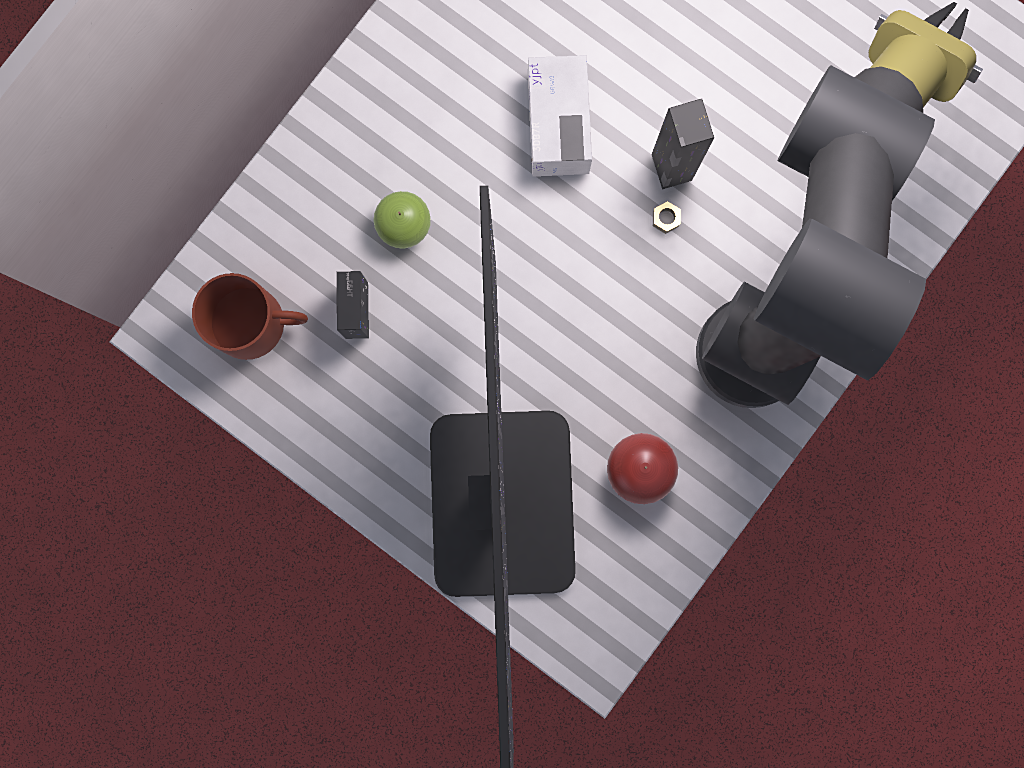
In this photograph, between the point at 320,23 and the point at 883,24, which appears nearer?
the point at 883,24

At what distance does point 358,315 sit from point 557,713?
1174 millimetres

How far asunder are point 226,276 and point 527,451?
413 mm

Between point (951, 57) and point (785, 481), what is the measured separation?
1.300 meters

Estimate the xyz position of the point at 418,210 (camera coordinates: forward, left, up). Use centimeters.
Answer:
(166.1, 11.2, 20.7)

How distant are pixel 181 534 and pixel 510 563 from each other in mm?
1093

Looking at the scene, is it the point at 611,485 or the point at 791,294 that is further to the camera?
the point at 611,485

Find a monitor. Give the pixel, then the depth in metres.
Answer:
(525, 495), 1.677 metres

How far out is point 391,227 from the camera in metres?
1.657

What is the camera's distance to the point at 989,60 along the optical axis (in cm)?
173.2

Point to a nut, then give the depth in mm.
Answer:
(666,208), 1704 mm

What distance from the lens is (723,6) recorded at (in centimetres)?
174.1

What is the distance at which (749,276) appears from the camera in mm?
1710

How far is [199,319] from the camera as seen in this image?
163.7 centimetres

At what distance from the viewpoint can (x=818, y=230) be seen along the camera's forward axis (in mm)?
1183

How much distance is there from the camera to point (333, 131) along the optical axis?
1729 mm

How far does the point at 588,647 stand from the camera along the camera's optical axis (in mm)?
1670

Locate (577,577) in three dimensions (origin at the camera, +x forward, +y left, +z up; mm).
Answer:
(1678, -79, -234)

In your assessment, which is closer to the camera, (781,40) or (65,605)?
(781,40)
